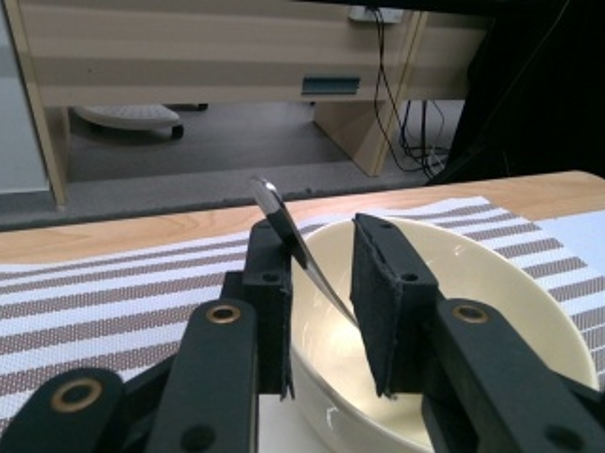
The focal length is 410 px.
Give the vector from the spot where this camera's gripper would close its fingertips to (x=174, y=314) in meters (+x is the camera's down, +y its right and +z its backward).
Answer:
(0.042, -0.075, -0.112)

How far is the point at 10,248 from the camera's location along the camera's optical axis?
273 mm

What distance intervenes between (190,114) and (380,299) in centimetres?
200.3

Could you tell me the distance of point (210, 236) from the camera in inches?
12.29

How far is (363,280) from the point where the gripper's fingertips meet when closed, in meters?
0.02

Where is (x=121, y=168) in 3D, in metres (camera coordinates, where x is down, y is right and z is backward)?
(-0.210, -0.659, -1.456)

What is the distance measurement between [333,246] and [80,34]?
43.83 inches

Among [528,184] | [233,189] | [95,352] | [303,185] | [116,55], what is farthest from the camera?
[303,185]

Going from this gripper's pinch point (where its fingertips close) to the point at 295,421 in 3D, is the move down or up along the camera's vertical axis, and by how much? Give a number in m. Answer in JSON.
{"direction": "down", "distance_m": 0.082}

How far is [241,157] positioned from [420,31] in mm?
788

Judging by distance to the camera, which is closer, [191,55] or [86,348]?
[86,348]

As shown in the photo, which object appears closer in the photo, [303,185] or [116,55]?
[116,55]

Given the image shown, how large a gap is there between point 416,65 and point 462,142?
32.6cm

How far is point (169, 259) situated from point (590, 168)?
1.33m

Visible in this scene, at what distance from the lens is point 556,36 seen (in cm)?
114.0

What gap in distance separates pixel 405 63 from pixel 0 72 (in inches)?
47.57

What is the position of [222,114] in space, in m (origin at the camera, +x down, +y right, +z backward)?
(-0.550, -0.396, -1.987)

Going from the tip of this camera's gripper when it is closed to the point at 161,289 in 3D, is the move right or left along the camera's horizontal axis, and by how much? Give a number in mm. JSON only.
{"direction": "left", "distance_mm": 86}

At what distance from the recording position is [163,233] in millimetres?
312

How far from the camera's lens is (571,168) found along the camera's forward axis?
1260 millimetres

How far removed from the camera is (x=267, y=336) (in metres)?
0.08

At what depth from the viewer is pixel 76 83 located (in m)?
1.08

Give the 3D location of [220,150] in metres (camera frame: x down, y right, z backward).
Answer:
(-0.317, -0.343, -1.683)

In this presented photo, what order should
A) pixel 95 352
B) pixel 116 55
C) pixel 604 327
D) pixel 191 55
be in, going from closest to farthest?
1. pixel 95 352
2. pixel 604 327
3. pixel 116 55
4. pixel 191 55

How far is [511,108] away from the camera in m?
1.26

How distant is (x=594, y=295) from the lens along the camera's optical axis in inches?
11.78
